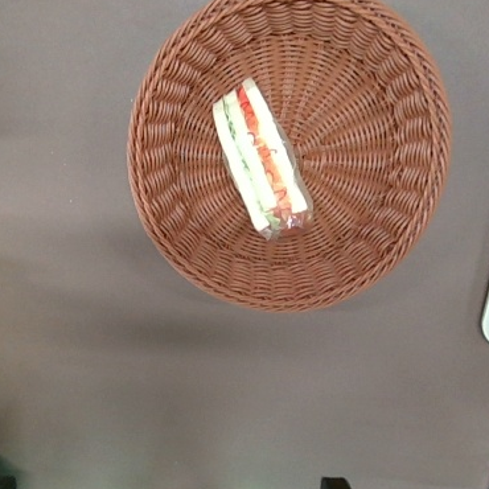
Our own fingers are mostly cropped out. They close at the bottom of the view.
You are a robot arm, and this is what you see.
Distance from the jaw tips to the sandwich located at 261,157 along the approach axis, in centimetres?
29.9
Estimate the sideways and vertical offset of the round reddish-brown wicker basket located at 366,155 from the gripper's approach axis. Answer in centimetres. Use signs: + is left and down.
(-16.6, -15.5)
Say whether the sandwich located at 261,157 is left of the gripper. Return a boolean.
False
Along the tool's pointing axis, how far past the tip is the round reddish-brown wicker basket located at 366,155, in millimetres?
365
